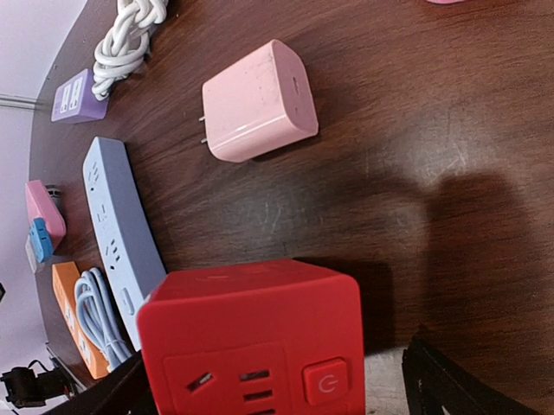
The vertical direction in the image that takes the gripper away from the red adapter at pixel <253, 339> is down.
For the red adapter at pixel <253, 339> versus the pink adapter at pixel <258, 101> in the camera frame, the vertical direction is down.
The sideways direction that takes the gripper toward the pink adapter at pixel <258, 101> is left.
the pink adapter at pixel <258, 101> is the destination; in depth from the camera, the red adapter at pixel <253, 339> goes farther
